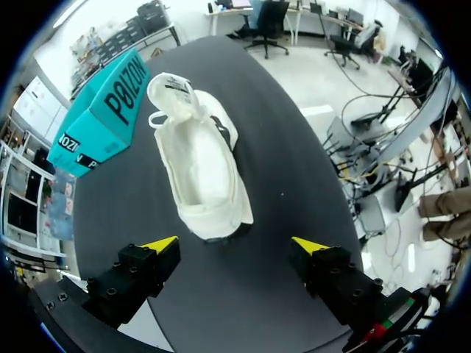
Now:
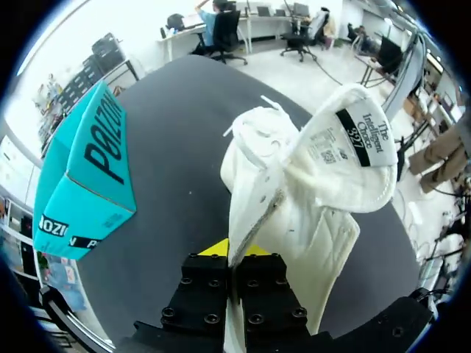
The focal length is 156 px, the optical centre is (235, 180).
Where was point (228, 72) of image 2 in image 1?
[240, 55]
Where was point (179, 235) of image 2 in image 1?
[148, 165]
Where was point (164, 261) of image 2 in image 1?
[133, 182]
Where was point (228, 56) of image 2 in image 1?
[271, 43]
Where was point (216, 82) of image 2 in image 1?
[225, 62]
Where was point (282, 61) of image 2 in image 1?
[323, 61]
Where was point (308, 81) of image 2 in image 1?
[343, 86]
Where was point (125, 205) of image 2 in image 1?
[124, 139]
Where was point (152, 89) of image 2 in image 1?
[176, 59]
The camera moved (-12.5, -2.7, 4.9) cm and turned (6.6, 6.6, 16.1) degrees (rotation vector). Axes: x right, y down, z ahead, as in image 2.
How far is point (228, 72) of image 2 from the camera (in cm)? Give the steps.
In image 1: (240, 55)
Lens distortion: too large to triangulate
Depth ≈ 40.5 cm
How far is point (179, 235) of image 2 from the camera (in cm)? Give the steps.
In image 1: (148, 165)
Lens distortion: too large to triangulate
Depth ≈ 21.6 cm
